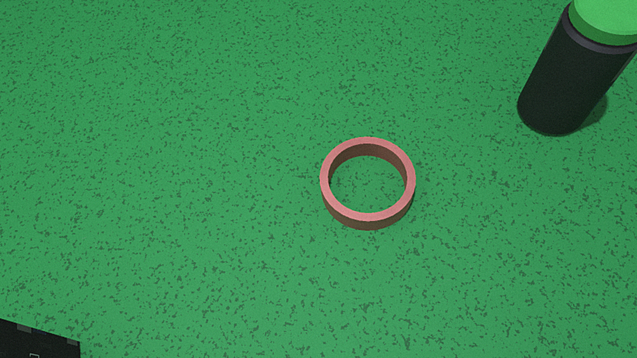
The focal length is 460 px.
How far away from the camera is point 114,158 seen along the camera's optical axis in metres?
0.496

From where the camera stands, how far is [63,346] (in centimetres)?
37.9

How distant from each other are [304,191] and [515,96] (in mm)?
255

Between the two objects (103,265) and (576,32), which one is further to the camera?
(103,265)

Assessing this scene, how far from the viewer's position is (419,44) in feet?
1.789

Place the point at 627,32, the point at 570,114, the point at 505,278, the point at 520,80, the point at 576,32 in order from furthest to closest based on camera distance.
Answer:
the point at 520,80 > the point at 570,114 > the point at 505,278 > the point at 576,32 > the point at 627,32

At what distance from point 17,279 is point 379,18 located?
0.488 metres

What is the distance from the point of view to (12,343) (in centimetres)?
31.9

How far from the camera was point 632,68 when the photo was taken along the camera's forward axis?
0.509m

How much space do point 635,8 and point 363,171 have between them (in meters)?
0.264

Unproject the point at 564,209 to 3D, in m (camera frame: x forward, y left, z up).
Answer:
(0.436, -0.235, -0.030)

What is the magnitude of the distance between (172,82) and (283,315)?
306 mm

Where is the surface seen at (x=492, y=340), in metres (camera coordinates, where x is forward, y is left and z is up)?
(0.386, -0.147, -0.137)

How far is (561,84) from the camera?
41.2cm

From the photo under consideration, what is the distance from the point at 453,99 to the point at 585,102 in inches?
5.06

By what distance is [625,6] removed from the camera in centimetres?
36.3

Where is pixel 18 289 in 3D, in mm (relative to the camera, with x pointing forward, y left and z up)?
(433, 285, -105)

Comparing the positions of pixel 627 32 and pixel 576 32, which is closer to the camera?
pixel 627 32

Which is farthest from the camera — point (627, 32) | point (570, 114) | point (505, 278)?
point (570, 114)

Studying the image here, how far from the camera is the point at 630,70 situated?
0.508 meters

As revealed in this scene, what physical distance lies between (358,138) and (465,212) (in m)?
0.126

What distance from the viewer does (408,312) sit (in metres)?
0.401
